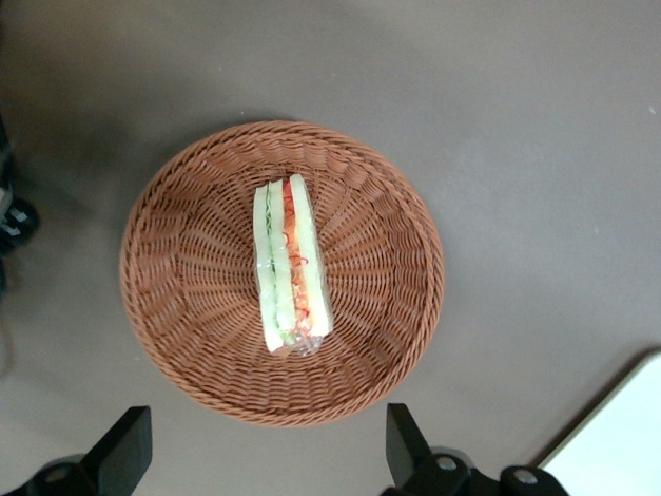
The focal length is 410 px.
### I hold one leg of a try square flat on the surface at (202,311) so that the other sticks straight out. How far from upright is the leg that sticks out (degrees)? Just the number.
5

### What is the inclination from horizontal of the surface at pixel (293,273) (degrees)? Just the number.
39

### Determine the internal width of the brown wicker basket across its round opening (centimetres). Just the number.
27

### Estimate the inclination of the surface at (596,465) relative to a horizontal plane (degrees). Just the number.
0

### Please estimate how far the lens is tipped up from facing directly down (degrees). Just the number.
15

